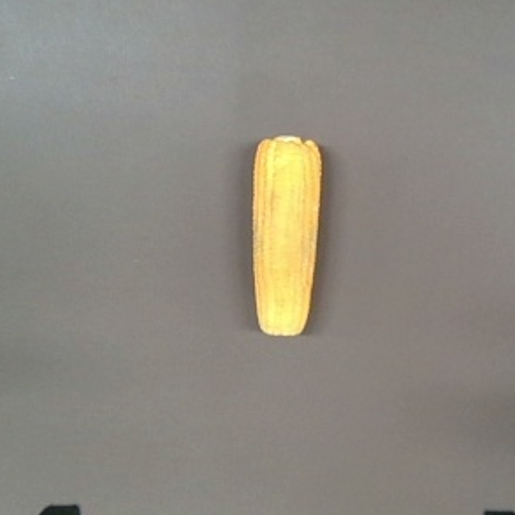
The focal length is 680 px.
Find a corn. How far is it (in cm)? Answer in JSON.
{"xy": [287, 162], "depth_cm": 50.2}
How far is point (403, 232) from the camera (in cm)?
55.6
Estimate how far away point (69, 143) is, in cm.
54.7
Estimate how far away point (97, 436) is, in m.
0.596
